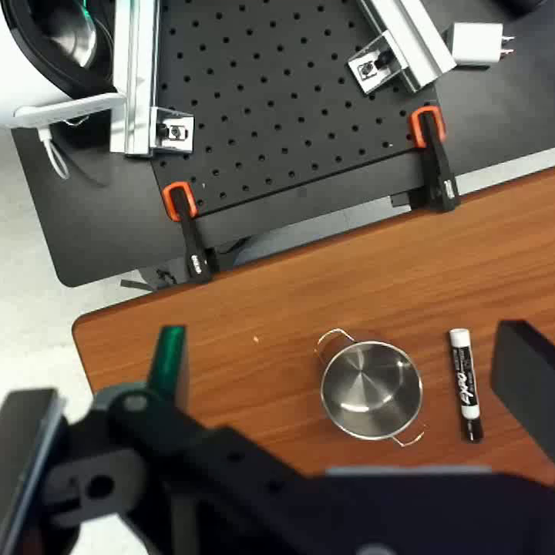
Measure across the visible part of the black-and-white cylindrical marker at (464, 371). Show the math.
Physical size ≈ 12.7 cm
Endpoints: (458, 328), (474, 442)
Size in pixels = √((474 − 458)² + (442 − 328)²) = 115 px
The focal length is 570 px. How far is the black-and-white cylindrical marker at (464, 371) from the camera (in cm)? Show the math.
Distance from the camera = focal length × physical size / size in pixels = 570 × 12.7 / 115 = 62.9 cm
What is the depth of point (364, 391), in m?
0.616
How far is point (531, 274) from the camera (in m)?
0.599
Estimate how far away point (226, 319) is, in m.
0.623
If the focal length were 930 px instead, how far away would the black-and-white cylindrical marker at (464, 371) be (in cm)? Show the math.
Distance from the camera = focal length × physical size / size in pixels = 930 × 12.7 / 115 = 102.7 cm
